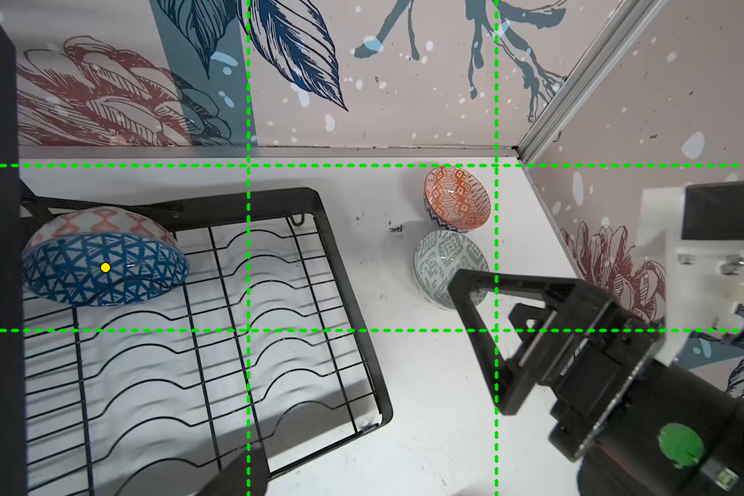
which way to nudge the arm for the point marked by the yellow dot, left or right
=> left
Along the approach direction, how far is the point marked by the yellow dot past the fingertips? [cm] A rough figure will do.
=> 20 cm
